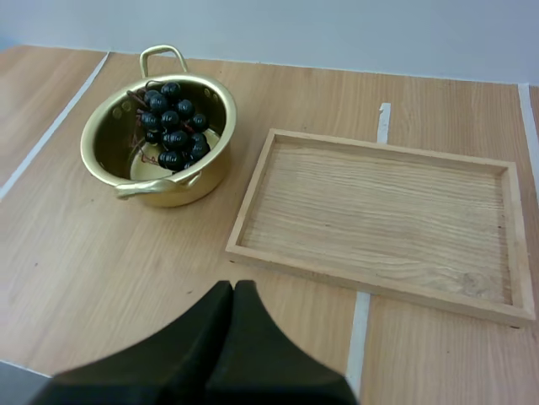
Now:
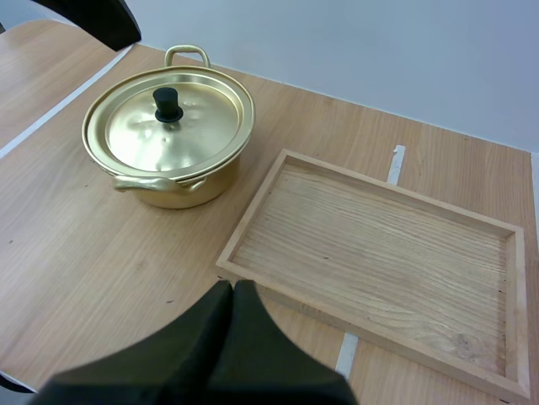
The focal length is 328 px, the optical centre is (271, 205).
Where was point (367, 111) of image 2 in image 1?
[348, 75]
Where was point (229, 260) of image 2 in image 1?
[237, 244]
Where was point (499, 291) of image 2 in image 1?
[499, 227]
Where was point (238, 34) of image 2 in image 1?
[207, 23]
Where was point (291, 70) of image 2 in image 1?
[266, 48]
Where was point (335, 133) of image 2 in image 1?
[319, 103]
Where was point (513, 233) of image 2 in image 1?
[506, 168]
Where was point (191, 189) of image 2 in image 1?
[189, 185]
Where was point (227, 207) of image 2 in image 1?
[228, 195]
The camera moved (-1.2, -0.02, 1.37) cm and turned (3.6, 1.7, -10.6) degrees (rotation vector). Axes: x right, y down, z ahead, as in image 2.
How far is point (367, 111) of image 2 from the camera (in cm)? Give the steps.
Same point in image 1: (348, 75)
Lens distortion: small
Without the rotation = (348, 75) rotated by (-3.6, -1.7, 10.6) degrees = (356, 114)
Shift in x = 356 - 367 = -11 px
Pixels from centre = 356 - 271 = 85 px
Depth = (focal length * move right - pixels from centre * move ahead) / shift = (328 * (-1.2) - 85 * 1.37) / (-11) = (-393.6 - 116.45) / (-11) = -510.05 / (-11) = 46.4 cm
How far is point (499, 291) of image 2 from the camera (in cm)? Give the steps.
Same point in image 1: (499, 227)
Lens distortion: small
Without the rotation = (499, 227) rotated by (-3.6, -1.7, 10.6) degrees = (477, 287)
Shift in x = 477 - 499 = -22 px
Pixels from centre = 477 - 271 = 206 px
Depth = (focal length * move right - pixels from centre * move ahead) / shift = (328 * (-1.2) - 206 * 1.37) / (-22) = (-393.6 - 282.22) / (-22) = -675.82 / (-22) = 30.7 cm
